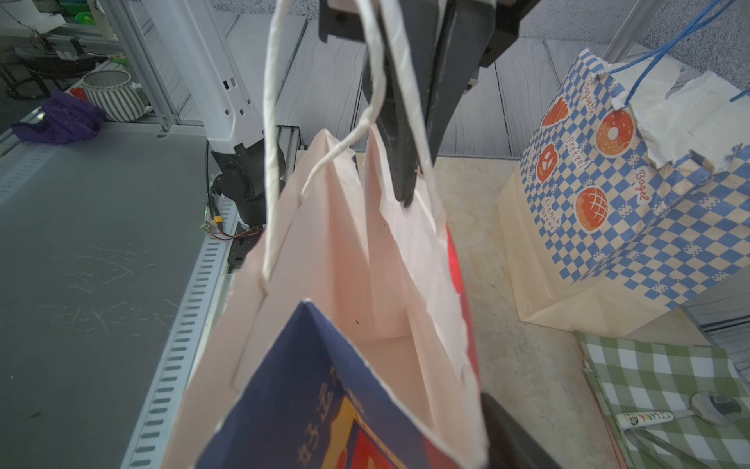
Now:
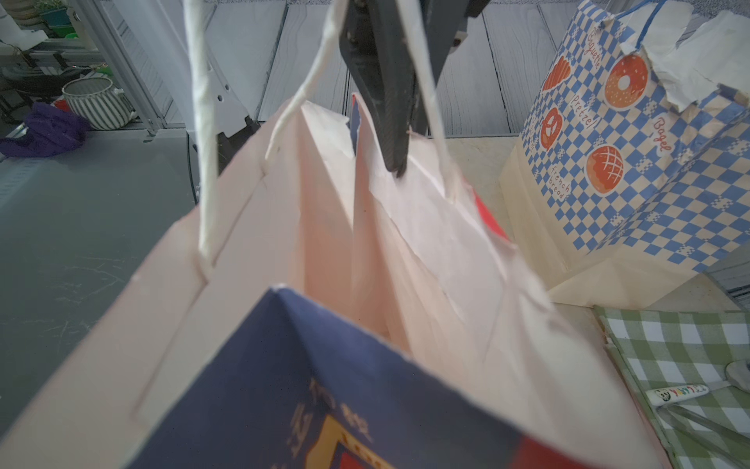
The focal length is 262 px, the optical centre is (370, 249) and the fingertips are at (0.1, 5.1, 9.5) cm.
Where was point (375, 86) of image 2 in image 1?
[390, 124]
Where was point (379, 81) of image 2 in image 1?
[394, 119]
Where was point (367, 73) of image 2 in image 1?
[384, 112]
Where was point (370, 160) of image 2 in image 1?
[382, 186]
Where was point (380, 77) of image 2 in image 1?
[395, 116]
